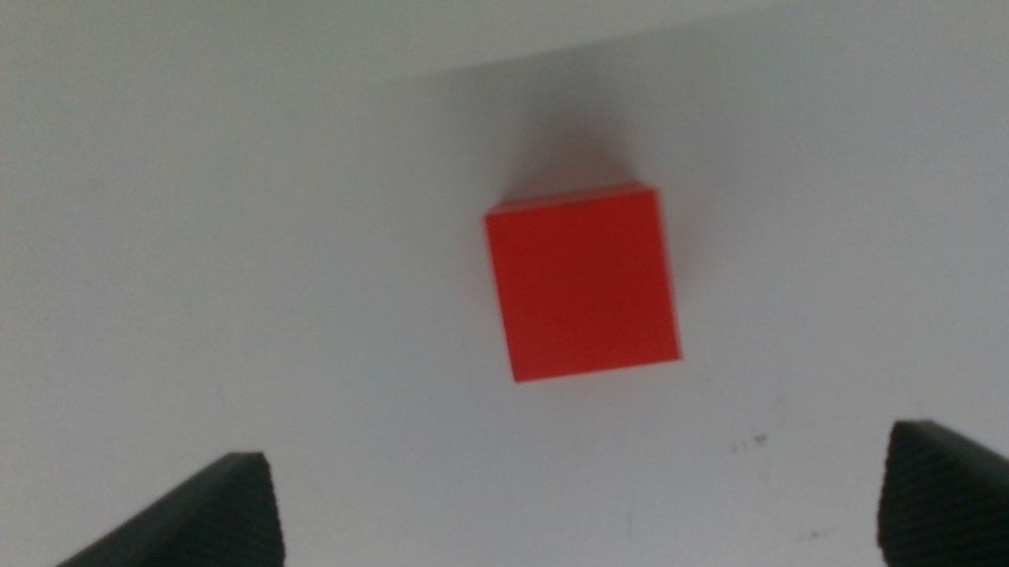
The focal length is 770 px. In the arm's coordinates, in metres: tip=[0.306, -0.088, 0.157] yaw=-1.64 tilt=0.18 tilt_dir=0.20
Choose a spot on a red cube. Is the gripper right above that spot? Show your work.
Red cube: at (581, 266)
Going straight down, the gripper lands at: (580, 337)
Error right in the picture ≈ 0.001 m
Error up in the picture ≈ 0.020 m
Picture right, in the arm's axes = (cos(yaw), sin(yaw)) = (cos(-1.64), sin(-1.64)) = (-0.069, -0.998)
Picture up, in the arm's axes = (-sin(yaw), cos(yaw)) = (0.998, -0.069)
Move = error right × picture right + error up × picture up = 0.001 × (-0.069, -0.998) + 0.020 × (0.998, -0.069) = (0.020, -0.002) m
New position = tip + move = (0.306, -0.088) + (0.020, -0.002) = (0.326, -0.090) m
Length of the move = √(0.020² + (-0.002)²) = 0.02010 m
Lined up (within 0.02 m)? 0.02010 ≥ 0.02, so no
